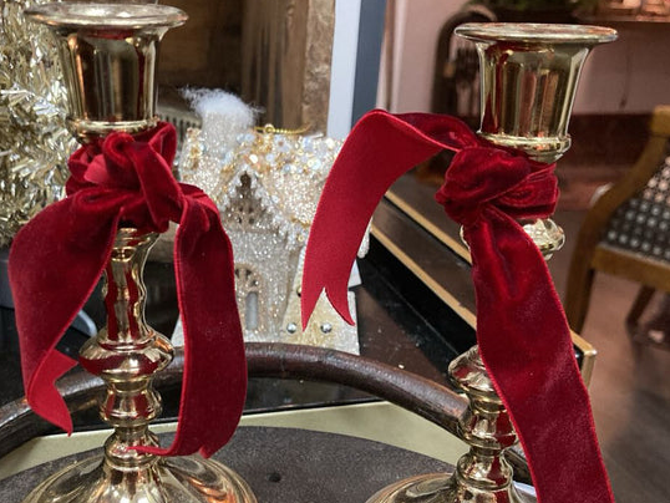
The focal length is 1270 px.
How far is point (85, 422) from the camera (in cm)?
58.4
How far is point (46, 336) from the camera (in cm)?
36.0
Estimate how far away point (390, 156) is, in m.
0.38
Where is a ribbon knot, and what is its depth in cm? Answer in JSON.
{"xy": [500, 290], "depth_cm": 35.5}
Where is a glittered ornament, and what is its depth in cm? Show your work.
Position in the image: (264, 216)
Edges: (227, 94), (304, 343)
Span in pixels = sqrt((304 - 227)**2 + (343 - 94)**2) = 261 px
Physical span ~ 12.7 cm
Distance = focal length * physical span / span in pixels = 1270 * 12.7 / 261 = 61.8 cm
